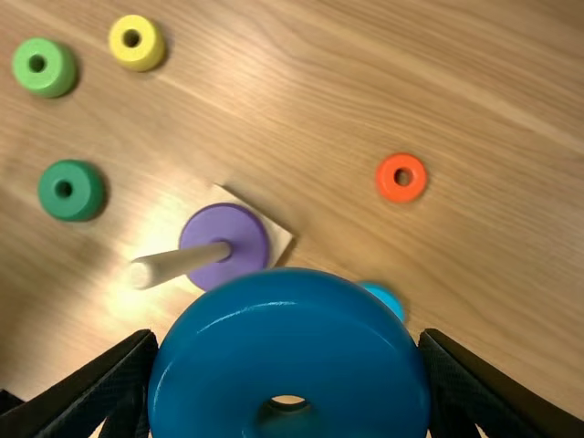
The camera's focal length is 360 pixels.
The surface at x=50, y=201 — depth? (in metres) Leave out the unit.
0.322
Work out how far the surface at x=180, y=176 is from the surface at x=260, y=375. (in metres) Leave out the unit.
0.286
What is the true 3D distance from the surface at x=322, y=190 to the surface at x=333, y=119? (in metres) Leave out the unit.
0.065
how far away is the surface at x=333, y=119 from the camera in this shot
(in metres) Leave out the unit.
0.325
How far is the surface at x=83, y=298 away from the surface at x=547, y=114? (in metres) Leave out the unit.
0.463
